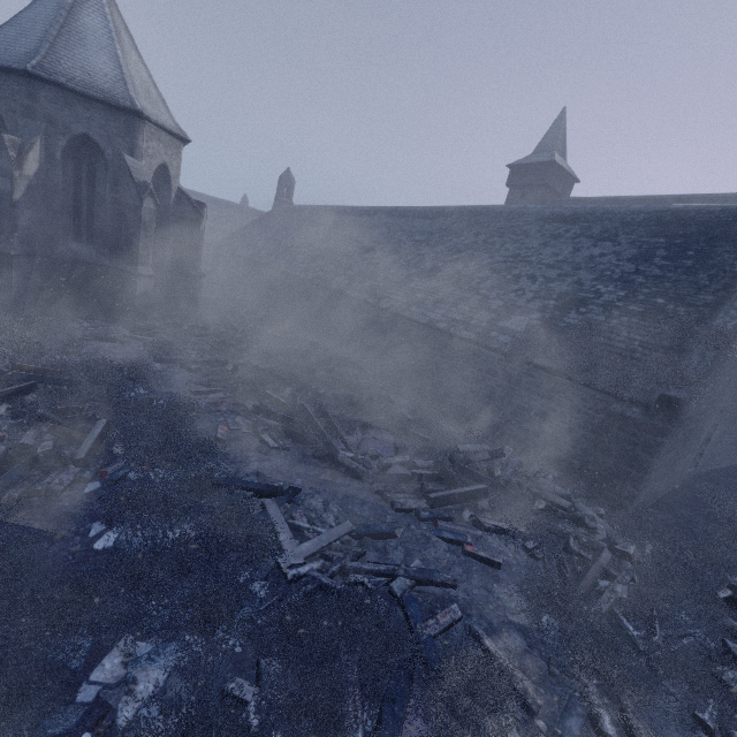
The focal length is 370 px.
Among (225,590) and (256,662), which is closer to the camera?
(256,662)

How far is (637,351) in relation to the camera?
9711mm

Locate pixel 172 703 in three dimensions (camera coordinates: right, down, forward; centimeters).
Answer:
(-173, 295, 325)

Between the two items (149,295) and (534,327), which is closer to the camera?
(534,327)

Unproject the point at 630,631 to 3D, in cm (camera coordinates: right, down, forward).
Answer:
(385, 387, 542)

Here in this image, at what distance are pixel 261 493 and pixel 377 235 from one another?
20882 millimetres

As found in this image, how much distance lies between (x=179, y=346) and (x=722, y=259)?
17563 mm

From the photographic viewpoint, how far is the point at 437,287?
1609 cm

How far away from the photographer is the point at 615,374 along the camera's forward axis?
29.7 ft

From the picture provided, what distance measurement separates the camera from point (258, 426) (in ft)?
28.6

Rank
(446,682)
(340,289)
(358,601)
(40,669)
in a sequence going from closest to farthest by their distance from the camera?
(40,669) < (446,682) < (358,601) < (340,289)

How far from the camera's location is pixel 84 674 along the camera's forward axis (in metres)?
3.60

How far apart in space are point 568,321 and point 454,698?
10521mm

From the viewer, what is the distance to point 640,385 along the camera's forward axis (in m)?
8.53

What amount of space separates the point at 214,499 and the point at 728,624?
8.34 m

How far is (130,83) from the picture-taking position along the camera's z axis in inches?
505

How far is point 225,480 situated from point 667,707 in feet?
22.6

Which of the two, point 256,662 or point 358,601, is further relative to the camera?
point 358,601

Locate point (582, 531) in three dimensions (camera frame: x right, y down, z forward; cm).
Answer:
(423, 323, 730)

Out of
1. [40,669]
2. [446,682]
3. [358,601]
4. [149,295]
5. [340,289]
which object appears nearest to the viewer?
[40,669]

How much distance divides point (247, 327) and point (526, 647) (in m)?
16.0

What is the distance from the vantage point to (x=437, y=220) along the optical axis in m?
22.1

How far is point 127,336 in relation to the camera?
13.1 metres
